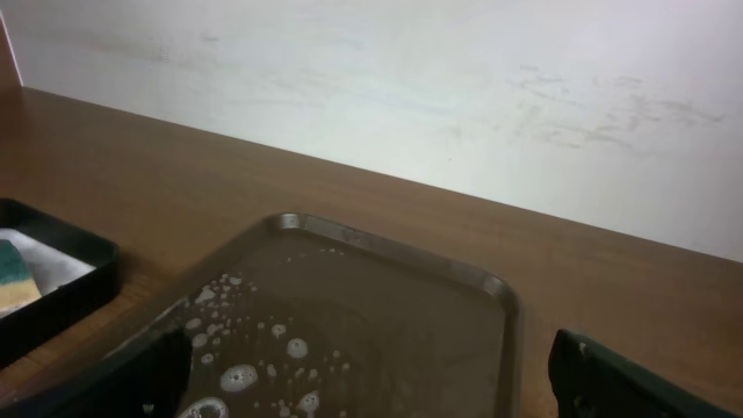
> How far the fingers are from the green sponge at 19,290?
Around 345 millimeters to the green sponge at 19,290.
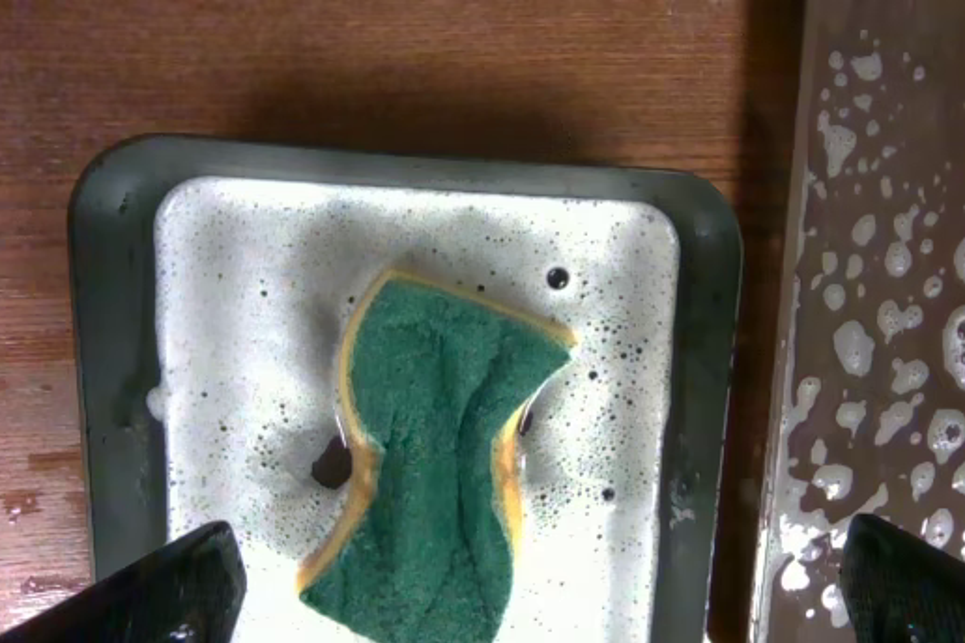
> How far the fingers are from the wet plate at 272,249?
Around 149 millimeters to the wet plate at 272,249.
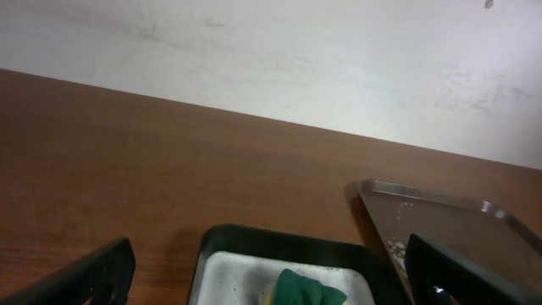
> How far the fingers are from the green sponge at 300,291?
Around 164 millimeters to the green sponge at 300,291.
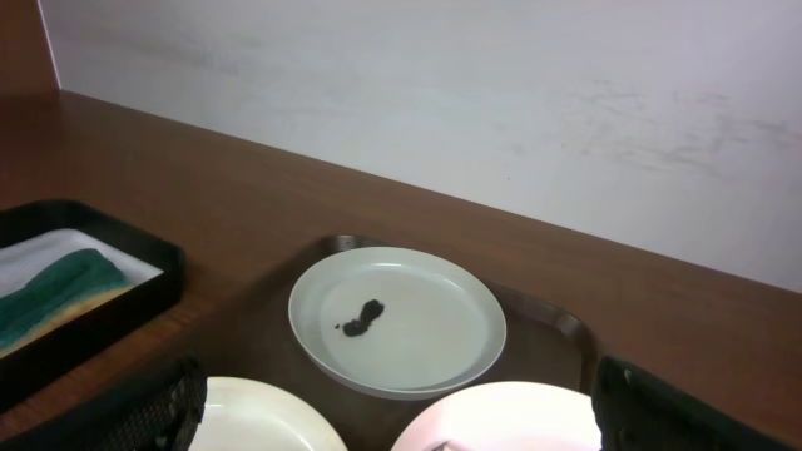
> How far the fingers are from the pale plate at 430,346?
Around 263 millimeters to the pale plate at 430,346.
